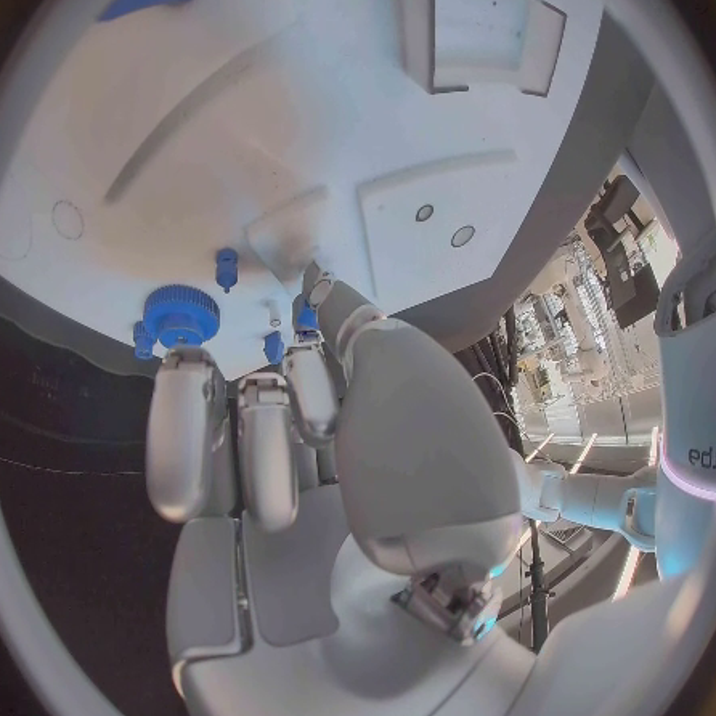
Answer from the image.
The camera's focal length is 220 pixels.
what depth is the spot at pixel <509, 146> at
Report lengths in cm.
9.2 cm
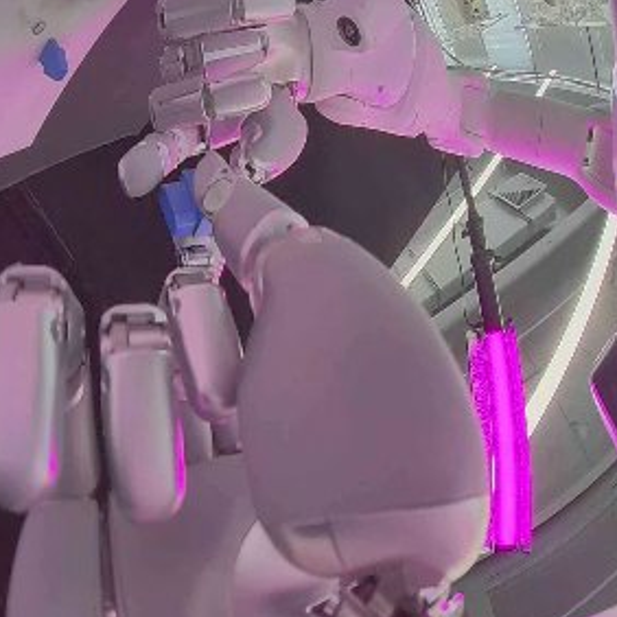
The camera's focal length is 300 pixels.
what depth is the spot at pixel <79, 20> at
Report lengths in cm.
13.8 cm
